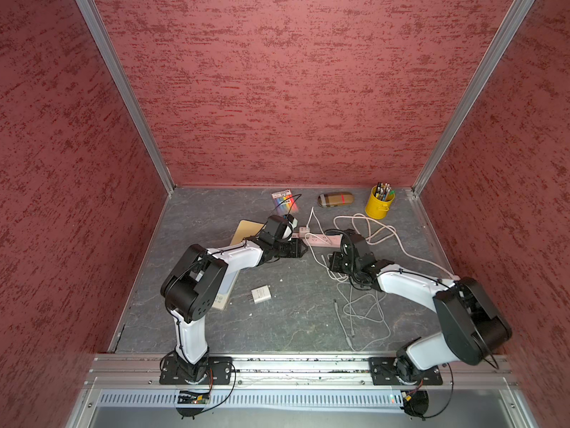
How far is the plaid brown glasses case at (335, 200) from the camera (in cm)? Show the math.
True size ≈ 16.7 cm
Endpoints: (317, 200), (353, 200)
Size in pixels = 353 − 317 = 36 px
Focal length ≈ 260 px
Depth = focal length × true size / size in pixels = 260 × 16.7 / 36 = 120.6 cm
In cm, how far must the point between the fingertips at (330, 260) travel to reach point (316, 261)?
6.7
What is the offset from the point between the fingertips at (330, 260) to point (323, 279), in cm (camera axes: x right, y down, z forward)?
-2.3, 7.4, 1.1
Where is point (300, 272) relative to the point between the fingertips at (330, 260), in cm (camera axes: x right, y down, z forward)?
-10.6, 5.1, 2.6
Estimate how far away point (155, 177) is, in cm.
114.7
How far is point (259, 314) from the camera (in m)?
0.861
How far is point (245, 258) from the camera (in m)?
0.632
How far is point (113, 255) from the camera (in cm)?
85.3
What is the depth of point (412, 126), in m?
1.018
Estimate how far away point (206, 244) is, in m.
1.032
